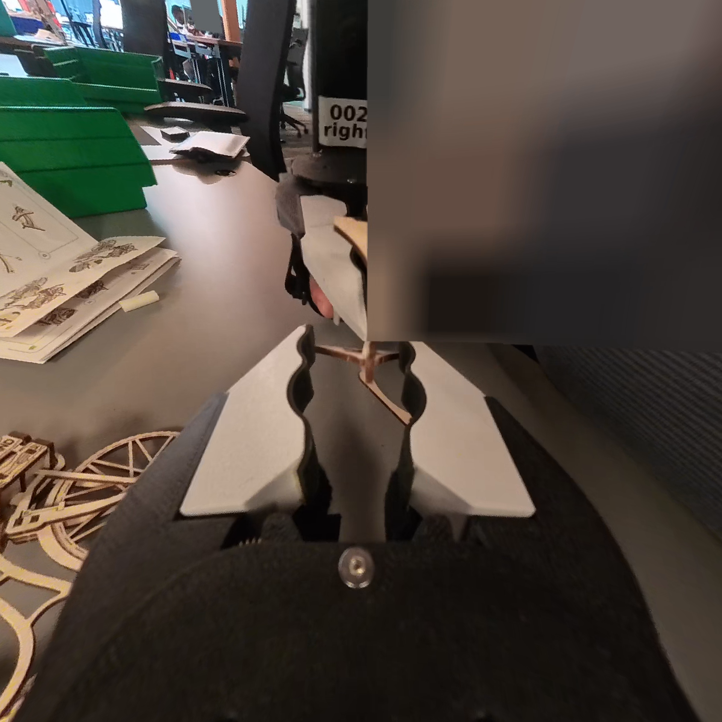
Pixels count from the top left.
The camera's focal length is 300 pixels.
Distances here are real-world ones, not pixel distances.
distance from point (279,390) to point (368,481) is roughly 101 millimetres
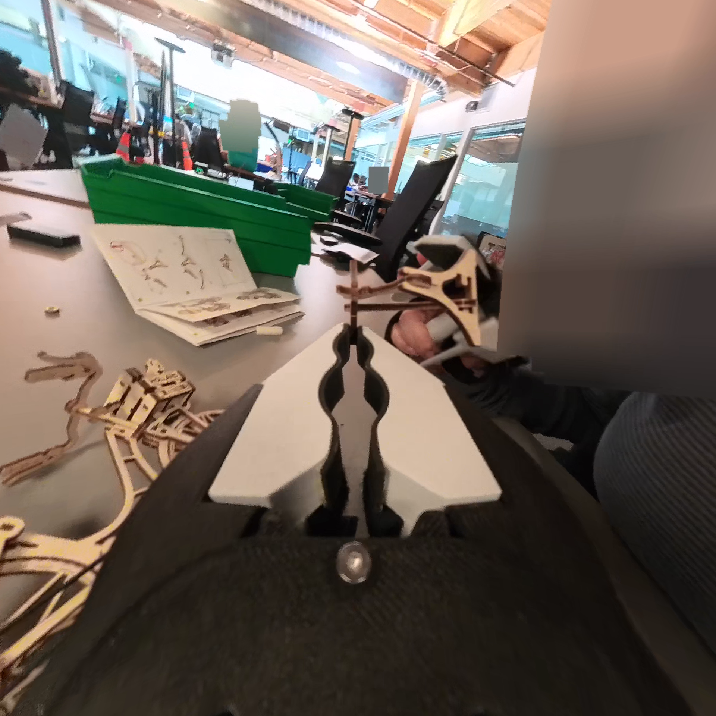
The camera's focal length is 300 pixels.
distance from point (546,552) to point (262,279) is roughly 490 millimetres
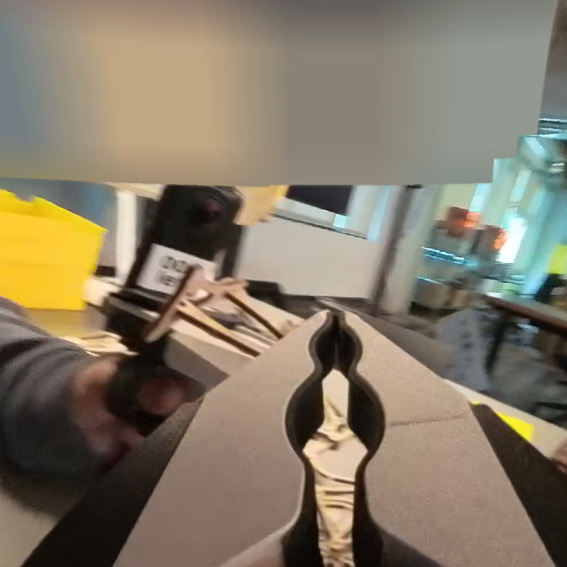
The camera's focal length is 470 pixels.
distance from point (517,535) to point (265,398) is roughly 53 millimetres
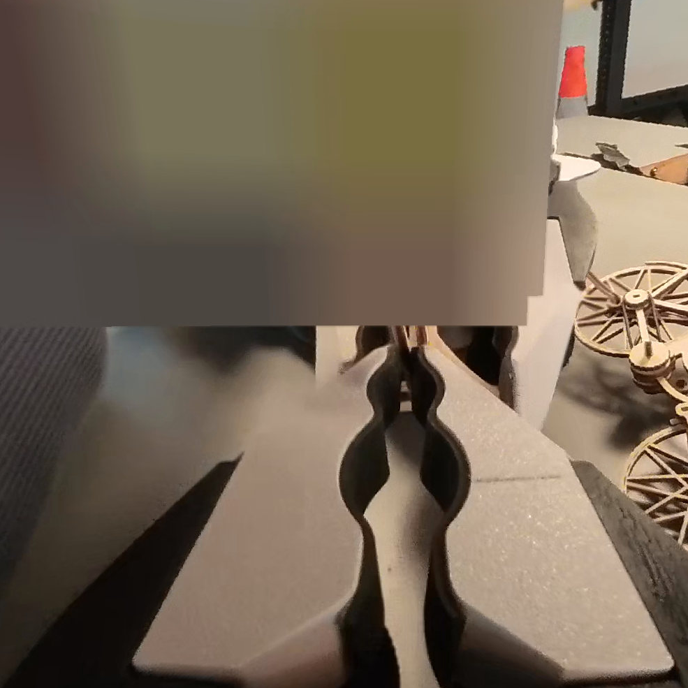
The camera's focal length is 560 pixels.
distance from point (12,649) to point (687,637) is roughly 226 millimetres
